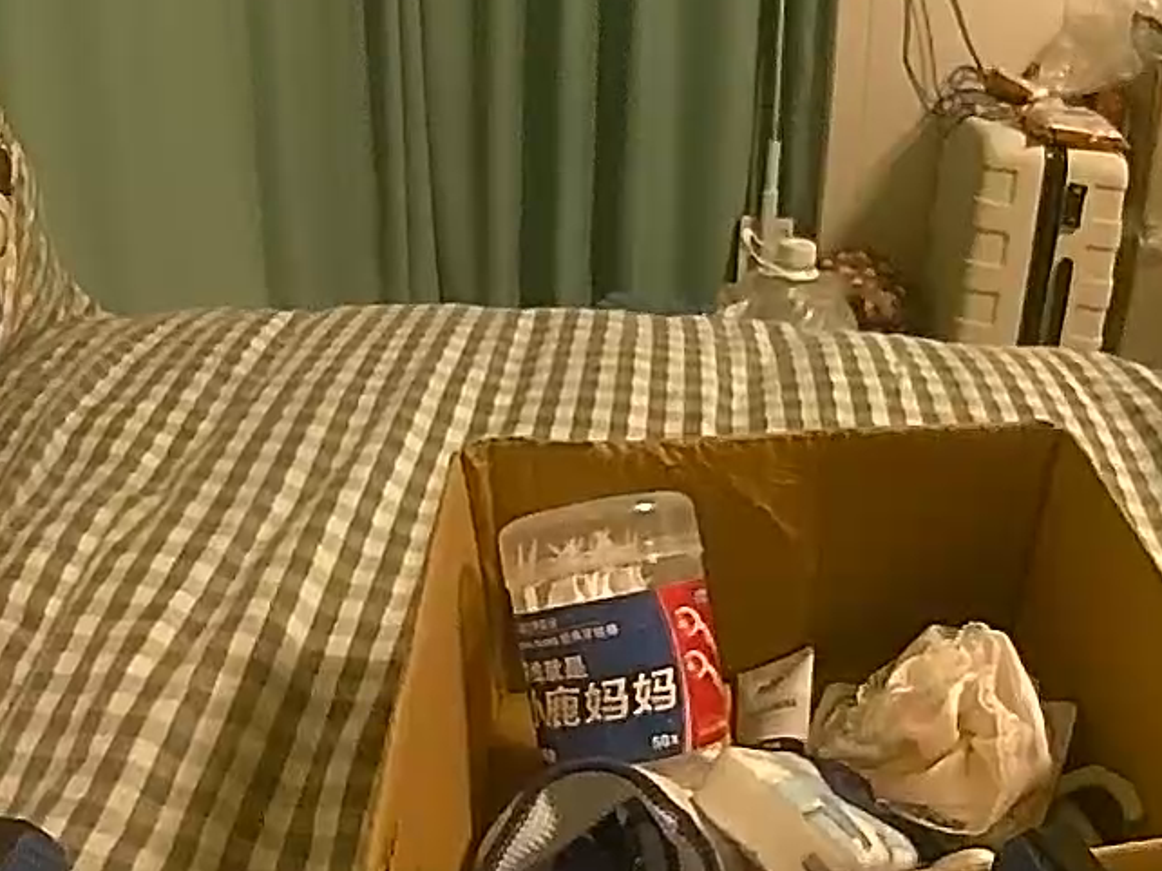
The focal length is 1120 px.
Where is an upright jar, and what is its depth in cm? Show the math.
Position in the image: (616, 623)
Opposite edges: (517, 650), (709, 612)
Apparent size = √((709 − 517)² + (650 − 612)²) = 196 px
True size ≈ 5.6 cm
Depth = focal length × true size ÷ apparent size = 1120 × 5.6 ÷ 196 = 32.0 cm
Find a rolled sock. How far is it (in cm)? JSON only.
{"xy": [598, 832], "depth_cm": 23.5}
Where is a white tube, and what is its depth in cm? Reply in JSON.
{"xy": [777, 699], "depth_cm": 37.1}
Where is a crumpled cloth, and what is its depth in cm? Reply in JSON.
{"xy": [951, 723], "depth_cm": 29.0}
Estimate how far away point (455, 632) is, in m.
0.32
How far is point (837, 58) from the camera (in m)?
1.92
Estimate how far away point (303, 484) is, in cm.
50.4
